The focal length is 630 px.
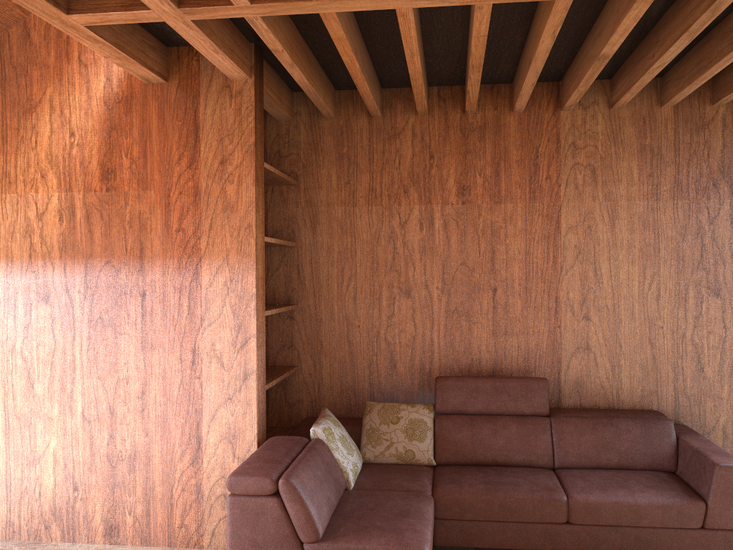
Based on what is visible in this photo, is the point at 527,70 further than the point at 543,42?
Yes

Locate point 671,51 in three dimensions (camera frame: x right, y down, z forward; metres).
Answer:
(1.27, -0.97, 2.73)

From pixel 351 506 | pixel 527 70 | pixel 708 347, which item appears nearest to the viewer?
pixel 351 506

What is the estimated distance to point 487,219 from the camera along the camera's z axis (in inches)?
149

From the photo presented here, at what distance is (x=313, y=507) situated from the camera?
250cm

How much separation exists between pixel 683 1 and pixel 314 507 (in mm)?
2488

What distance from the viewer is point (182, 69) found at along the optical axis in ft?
10.2

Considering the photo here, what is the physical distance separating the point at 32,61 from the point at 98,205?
2.66 ft

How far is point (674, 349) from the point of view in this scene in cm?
366

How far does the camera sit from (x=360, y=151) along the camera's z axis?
386cm

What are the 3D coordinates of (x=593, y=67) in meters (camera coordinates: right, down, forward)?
(1.00, -0.97, 2.93)

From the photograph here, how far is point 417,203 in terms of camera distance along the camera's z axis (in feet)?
12.5

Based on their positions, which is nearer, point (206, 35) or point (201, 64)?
point (206, 35)

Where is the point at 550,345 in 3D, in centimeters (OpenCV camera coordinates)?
(102, 39, 374)

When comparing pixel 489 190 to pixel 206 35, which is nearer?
pixel 206 35

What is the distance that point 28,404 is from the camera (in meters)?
3.22

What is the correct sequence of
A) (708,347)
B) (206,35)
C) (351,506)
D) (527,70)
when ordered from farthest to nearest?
(708,347), (527,70), (351,506), (206,35)

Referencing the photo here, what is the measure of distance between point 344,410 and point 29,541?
1778 mm

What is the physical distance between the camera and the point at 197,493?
10.2 feet

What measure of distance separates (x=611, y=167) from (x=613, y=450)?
62.8 inches

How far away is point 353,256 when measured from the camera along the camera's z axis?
3868mm

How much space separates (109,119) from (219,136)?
572 millimetres

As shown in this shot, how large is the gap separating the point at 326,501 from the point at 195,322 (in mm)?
1087
